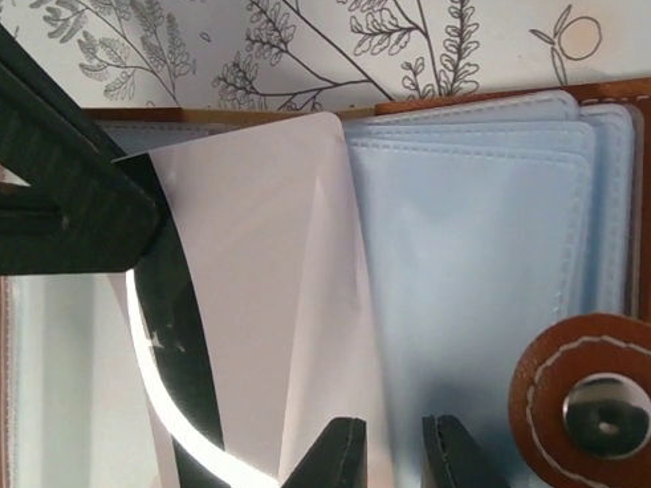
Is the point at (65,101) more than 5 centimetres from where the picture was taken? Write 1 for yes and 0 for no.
1
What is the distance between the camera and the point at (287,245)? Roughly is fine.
The point at (287,245) lies at roughly 11 centimetres from the camera.
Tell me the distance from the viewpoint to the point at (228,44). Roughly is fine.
Seen from the camera, the point at (228,44) lies at a depth of 14 centimetres.
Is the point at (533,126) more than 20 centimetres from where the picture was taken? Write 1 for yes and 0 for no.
0
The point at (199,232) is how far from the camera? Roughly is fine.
The distance between the camera and the point at (199,232) comes out to 11 centimetres.
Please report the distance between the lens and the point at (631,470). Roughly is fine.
The point at (631,470) has a depth from the camera of 6 centimetres.
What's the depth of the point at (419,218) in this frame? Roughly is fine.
The depth of the point at (419,218) is 10 centimetres.
